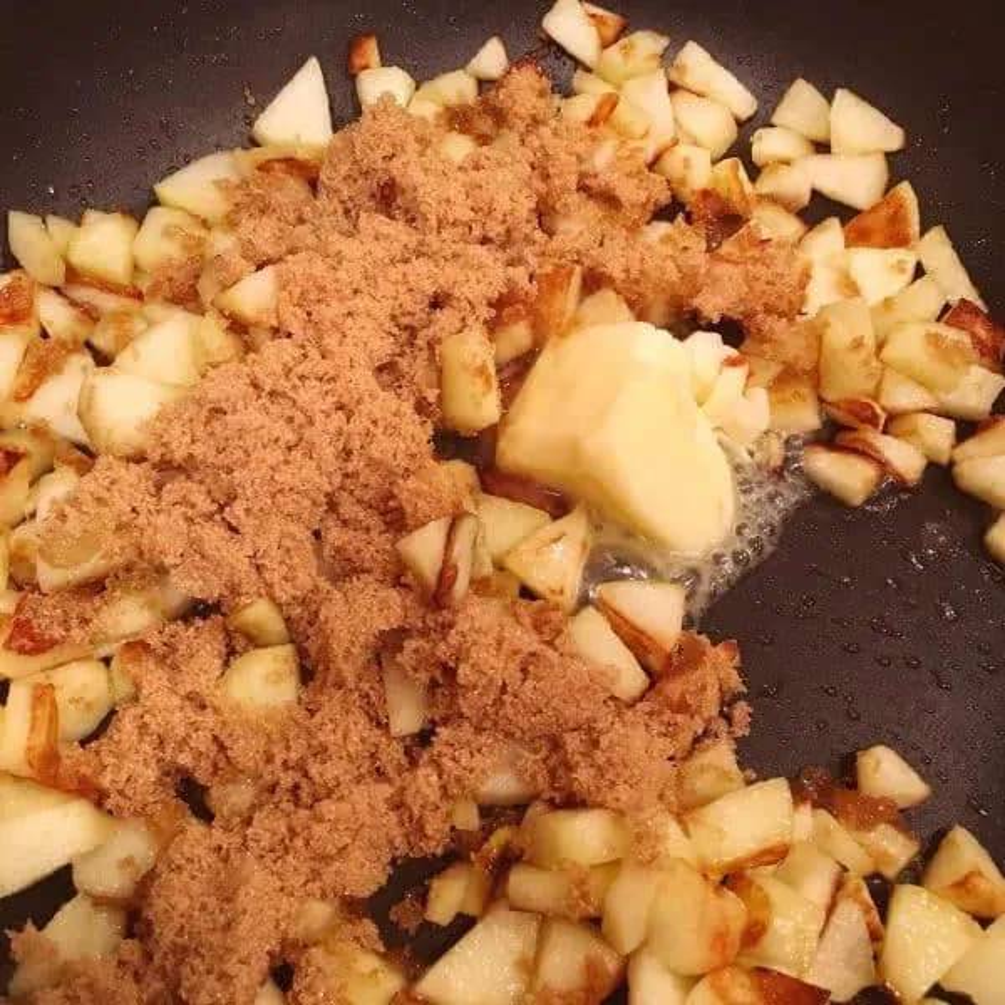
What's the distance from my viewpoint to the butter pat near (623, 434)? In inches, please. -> 11.9 inches, roughly.
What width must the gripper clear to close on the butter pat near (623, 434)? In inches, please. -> roughly 1.2 inches
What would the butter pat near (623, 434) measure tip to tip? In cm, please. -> Roughly 4.6 centimetres.
